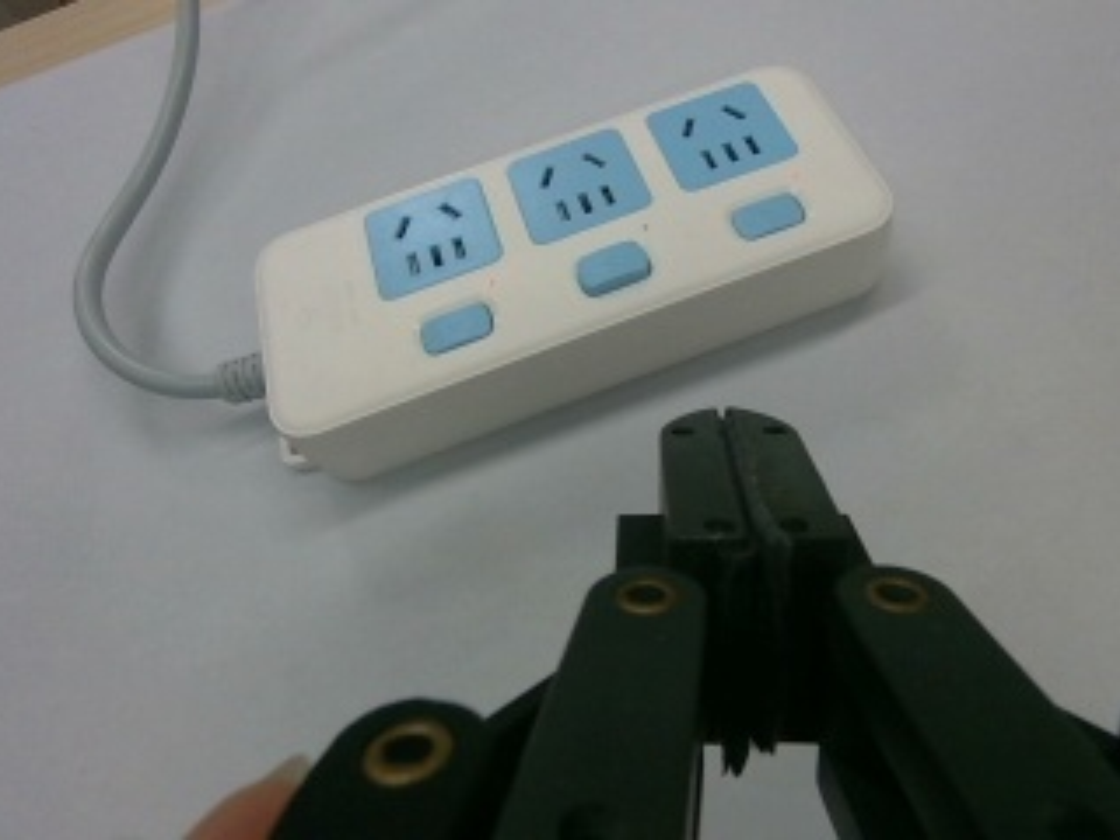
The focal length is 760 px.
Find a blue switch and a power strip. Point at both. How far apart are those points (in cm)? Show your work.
Blue switch: pixel (768, 218), depth: about 19.5 cm
Power strip: pixel (551, 271), depth: about 19.5 cm
Gap across the image: about 5.7 cm
Depth gap = 19.5 - 19.5 = 0.0 cm
Distance = sqrt(gap across the image^2 + depth gap^2) = sqrt(5.7^2 + 0.0^2) = 5.7 cm
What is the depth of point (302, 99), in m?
0.29
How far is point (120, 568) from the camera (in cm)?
20.1
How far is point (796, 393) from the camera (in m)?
0.20
